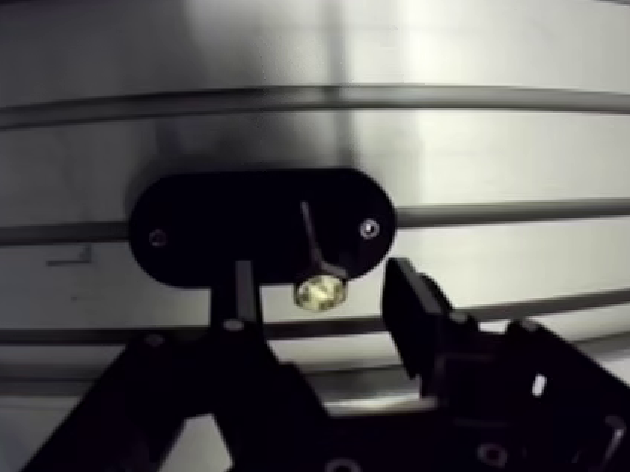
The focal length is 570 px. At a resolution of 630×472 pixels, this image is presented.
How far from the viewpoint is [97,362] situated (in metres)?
0.241

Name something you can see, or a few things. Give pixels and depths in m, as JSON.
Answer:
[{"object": "aluminium table", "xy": [339, 46], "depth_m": 0.204}, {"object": "bolt", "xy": [314, 282], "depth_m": 0.183}, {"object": "black oval holder", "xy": [189, 223], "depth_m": 0.211}]

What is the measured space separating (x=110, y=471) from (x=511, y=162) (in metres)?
0.201

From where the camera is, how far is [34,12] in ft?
0.592

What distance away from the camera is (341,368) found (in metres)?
0.261

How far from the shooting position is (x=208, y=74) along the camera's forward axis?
0.657 feet

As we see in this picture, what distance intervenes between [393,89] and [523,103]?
0.060 metres

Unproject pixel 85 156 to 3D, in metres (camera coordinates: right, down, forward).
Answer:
(-0.087, -0.031, 0.205)

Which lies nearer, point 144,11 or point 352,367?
point 144,11

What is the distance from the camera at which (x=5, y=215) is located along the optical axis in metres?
0.207

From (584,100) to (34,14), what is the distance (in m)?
0.232

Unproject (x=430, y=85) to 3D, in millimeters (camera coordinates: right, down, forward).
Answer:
(47, -59, 220)

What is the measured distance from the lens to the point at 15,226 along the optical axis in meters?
0.211

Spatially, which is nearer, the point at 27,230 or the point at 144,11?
the point at 144,11

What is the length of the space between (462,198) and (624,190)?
0.296ft

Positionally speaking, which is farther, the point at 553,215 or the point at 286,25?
the point at 553,215

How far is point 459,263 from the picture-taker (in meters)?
0.247

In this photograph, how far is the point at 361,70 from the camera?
0.208m
